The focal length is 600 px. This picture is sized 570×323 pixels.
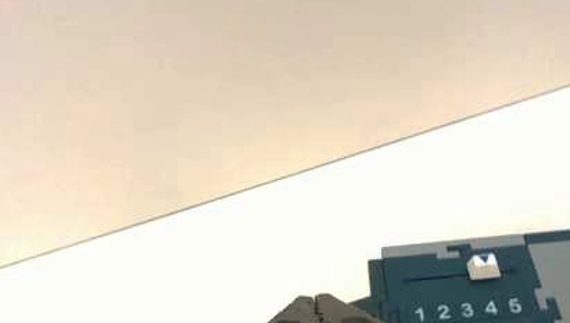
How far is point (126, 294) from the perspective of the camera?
529mm

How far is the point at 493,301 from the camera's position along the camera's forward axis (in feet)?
1.267

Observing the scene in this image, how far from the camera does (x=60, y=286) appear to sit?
1.800 ft

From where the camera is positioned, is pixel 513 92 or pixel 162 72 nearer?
pixel 162 72

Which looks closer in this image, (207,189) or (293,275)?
(293,275)

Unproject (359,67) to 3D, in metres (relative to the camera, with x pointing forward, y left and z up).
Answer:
(0.561, -0.068, 0.085)

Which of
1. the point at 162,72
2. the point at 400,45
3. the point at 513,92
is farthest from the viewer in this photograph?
the point at 513,92

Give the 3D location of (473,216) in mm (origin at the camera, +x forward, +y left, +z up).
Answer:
(539, -169, -50)

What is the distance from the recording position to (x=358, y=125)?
1.975 ft

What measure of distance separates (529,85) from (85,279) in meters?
0.488

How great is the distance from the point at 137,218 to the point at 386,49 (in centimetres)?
28.6

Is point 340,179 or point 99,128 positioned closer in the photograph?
point 99,128

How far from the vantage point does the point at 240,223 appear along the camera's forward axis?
0.571m

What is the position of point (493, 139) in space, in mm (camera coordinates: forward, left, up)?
(609, -208, 21)

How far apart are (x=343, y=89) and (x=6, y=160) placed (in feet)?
1.003

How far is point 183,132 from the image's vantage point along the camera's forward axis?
0.548 meters

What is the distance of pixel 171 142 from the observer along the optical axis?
1.803ft

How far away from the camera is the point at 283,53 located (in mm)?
529

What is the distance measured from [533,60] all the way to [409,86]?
136mm

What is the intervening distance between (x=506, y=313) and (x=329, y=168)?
266 mm

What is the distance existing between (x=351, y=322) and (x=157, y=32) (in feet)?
1.347

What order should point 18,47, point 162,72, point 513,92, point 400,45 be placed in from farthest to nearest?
point 513,92, point 400,45, point 162,72, point 18,47

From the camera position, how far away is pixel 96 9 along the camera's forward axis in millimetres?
462
